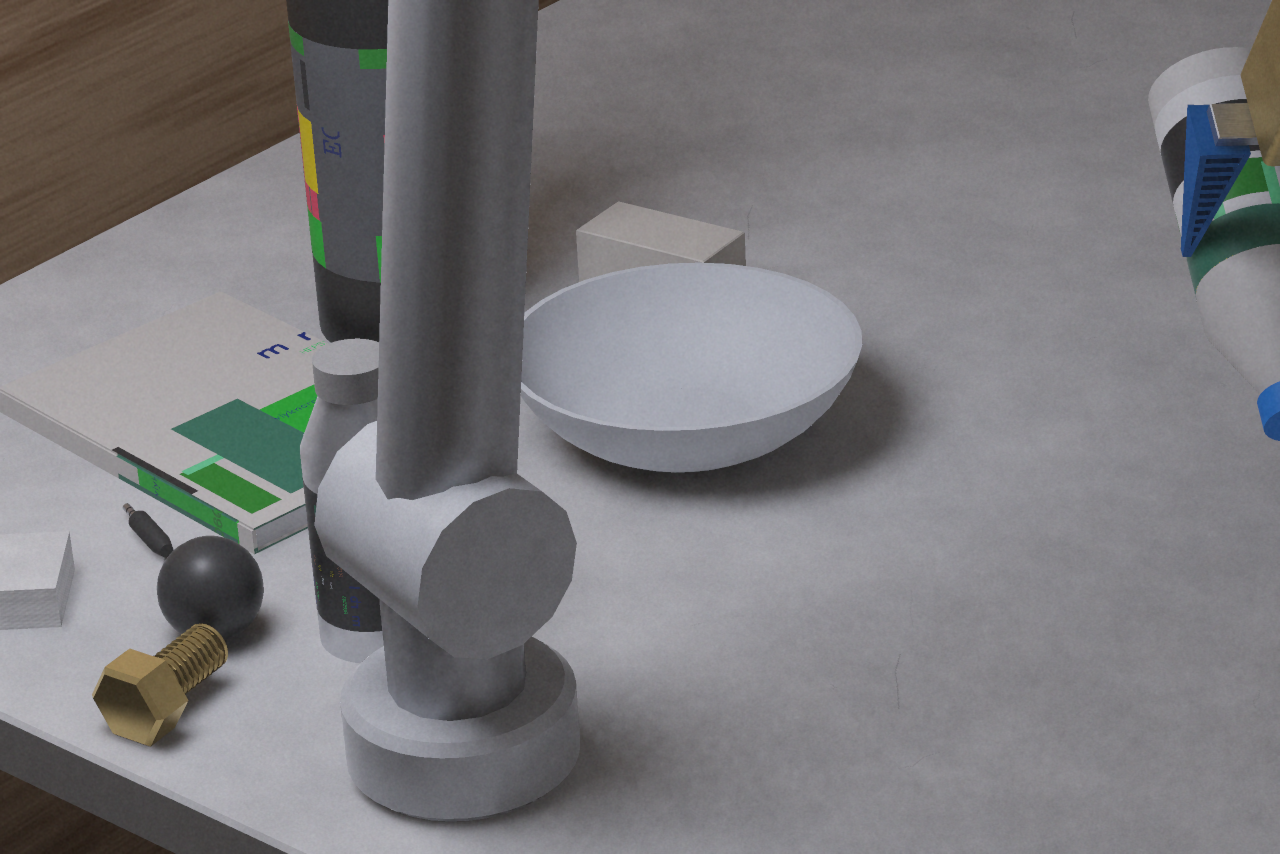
the ball at pixel (210, 586) distance to camera (m) ... 1.40
nearer the camera, the bolt at pixel (157, 684) or the book at pixel (189, 414) ... bolt
the plug at pixel (149, 531) depth from viewpoint (m) ... 1.49
the spot at pixel (996, 646) camera range (m) ... 1.39
the spot at pixel (472, 781) distance from lens (m) ... 1.29
farthest of the spot at pixel (289, 394) and the spot at pixel (275, 29) ... spot at pixel (275, 29)
the spot at pixel (874, 256) depth estimate (m) ... 1.70
